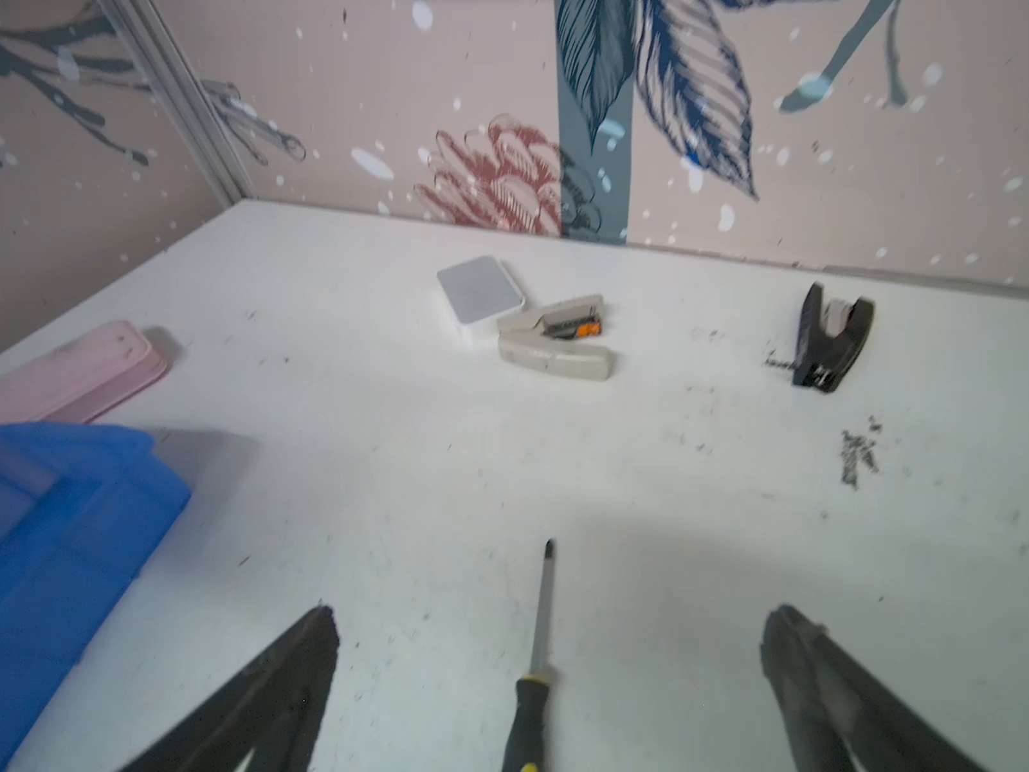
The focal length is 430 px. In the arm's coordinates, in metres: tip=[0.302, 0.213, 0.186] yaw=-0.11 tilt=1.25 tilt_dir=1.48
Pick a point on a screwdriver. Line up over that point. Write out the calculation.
Screwdriver: pixel (527, 749)
Where the gripper would land: (567, 747)
Error right in the picture ≈ -0.019 m
Error up in the picture ≈ -0.002 m
Picture right, in the arm's axes = (cos(yaw), sin(yaw)) = (cos(-0.11), sin(-0.11)) = (0.994, -0.110)
Picture up, in the arm's axes = (-sin(yaw), cos(yaw)) = (0.110, 0.994)
Move = error right × picture right + error up × picture up = -0.019 × (0.994, -0.110) + (-0.002) × (0.110, 0.994) = (-0.019, 0.000) m
Goal = tip + move = (0.302, 0.213) + (-0.019, 0.000) = (0.283, 0.213) m
Distance to move = √((-0.019)² + 0.000²) = 0.019 m
Lined up before moving (within 0.02 m)? 0.019 < 0.02, so yes
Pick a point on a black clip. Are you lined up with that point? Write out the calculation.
Black clip: pixel (827, 352)
Where the gripper would land: (567, 747)
Error right in the picture ≈ 0.213 m
Error up in the picture ≈ 0.223 m
Picture right, in the arm's axes = (cos(yaw), sin(yaw)) = (cos(-0.11), sin(-0.11)) = (0.994, -0.110)
Picture up, in the arm's axes = (-sin(yaw), cos(yaw)) = (0.110, 0.994)
Move = error right × picture right + error up × picture up = 0.213 × (0.994, -0.110) + 0.223 × (0.110, 0.994) = (0.236, 0.198) m
Goal = tip + move = (0.302, 0.213) + (0.236, 0.198) = (0.538, 0.411) m
Distance to move = √(0.236² + 0.198²) = 0.308 m
Lined up (within 0.02 m)? 0.308 ≥ 0.02, so no
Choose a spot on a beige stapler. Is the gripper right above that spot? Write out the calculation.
Beige stapler: pixel (539, 333)
Where the gripper would land: (567, 747)
Error right in the picture ≈ -0.016 m
Error up in the picture ≈ 0.268 m
Picture right, in the arm's axes = (cos(yaw), sin(yaw)) = (cos(-0.11), sin(-0.11)) = (0.994, -0.110)
Picture up, in the arm's axes = (-sin(yaw), cos(yaw)) = (0.110, 0.994)
Move = error right × picture right + error up × picture up = -0.016 × (0.994, -0.110) + 0.268 × (0.110, 0.994) = (0.014, 0.268) m
Goal = tip + move = (0.302, 0.213) + (0.014, 0.268) = (0.316, 0.481) m
Distance to move = √(0.014² + 0.268²) = 0.268 m
Lined up (within 0.02 m)? 0.268 ≥ 0.02, so no
